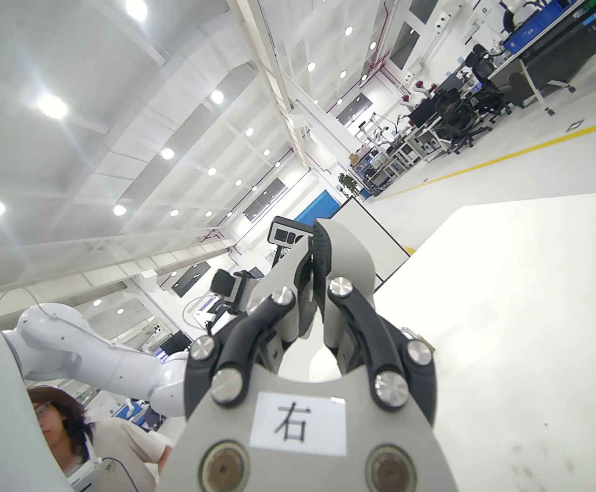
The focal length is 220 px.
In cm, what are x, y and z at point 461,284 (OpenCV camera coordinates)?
(25.7, 8.6, 35.9)

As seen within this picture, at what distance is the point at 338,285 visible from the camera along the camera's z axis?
0.086 metres

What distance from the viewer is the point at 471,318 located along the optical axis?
0.965 ft

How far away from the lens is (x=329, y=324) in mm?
91

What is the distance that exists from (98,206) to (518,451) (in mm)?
4694

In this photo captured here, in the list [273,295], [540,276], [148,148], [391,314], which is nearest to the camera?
[273,295]

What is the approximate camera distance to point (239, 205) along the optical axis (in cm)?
606.9

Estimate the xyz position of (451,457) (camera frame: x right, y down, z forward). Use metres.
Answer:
(0.138, 0.212, 0.190)

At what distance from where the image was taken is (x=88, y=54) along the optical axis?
2.080 metres

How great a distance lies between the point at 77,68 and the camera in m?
2.087

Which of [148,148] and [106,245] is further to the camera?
[106,245]

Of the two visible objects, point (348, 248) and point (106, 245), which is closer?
point (348, 248)

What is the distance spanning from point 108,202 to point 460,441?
15.040 ft

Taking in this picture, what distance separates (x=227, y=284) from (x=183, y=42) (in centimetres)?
369.0

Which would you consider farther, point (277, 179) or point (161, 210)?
point (277, 179)

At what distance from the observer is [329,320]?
9.0 centimetres

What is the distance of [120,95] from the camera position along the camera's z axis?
102.20 inches

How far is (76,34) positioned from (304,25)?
3.021 m

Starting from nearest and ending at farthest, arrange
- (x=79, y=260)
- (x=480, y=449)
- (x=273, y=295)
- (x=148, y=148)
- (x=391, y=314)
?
1. (x=273, y=295)
2. (x=480, y=449)
3. (x=391, y=314)
4. (x=148, y=148)
5. (x=79, y=260)

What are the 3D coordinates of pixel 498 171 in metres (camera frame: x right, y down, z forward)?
(1.844, -0.569, 2.061)

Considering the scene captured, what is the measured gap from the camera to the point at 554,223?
29.4 centimetres

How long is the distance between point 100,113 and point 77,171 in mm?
900

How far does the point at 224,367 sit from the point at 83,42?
349.8 centimetres
